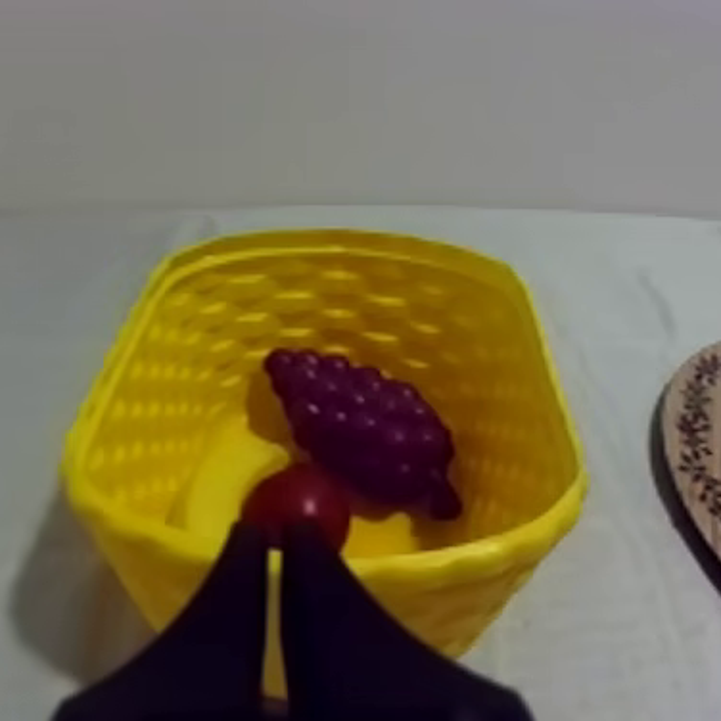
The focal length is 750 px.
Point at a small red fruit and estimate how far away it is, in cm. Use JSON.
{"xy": [300, 493], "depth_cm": 33.5}
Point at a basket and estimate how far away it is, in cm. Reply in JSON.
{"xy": [401, 302], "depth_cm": 40.4}
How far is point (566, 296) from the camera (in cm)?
53.6
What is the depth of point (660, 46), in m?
0.57
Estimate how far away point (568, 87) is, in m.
0.61
